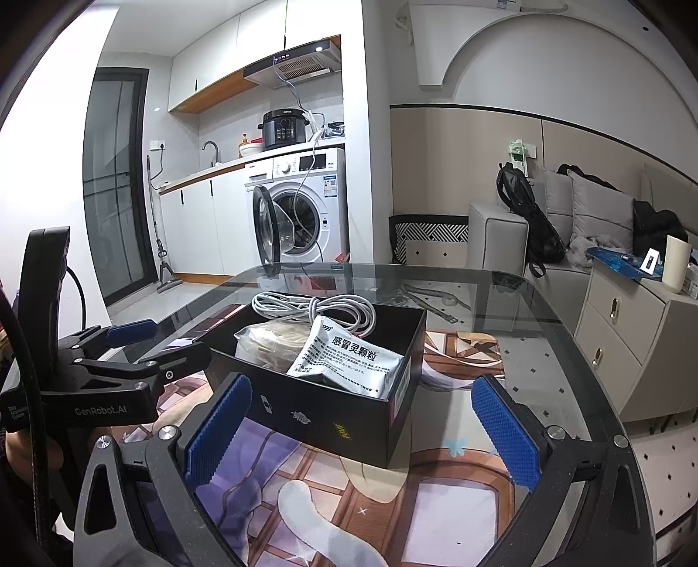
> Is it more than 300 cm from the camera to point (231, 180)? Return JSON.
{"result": false}
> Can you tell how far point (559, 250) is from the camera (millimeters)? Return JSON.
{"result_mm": 842}
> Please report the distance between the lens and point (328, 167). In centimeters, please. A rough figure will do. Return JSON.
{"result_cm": 119}
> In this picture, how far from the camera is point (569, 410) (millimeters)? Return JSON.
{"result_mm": 188}
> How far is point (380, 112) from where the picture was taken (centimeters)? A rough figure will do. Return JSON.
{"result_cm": 124}
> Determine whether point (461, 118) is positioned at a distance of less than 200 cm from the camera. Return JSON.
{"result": true}
